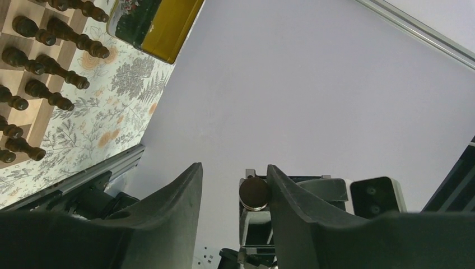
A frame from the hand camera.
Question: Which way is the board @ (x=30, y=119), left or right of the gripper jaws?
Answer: left

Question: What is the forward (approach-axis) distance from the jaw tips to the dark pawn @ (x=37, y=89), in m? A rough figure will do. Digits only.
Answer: 0.10

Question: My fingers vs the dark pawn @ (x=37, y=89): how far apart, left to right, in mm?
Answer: 196 to the left

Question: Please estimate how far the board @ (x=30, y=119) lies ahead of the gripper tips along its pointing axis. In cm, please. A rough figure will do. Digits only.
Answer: 10

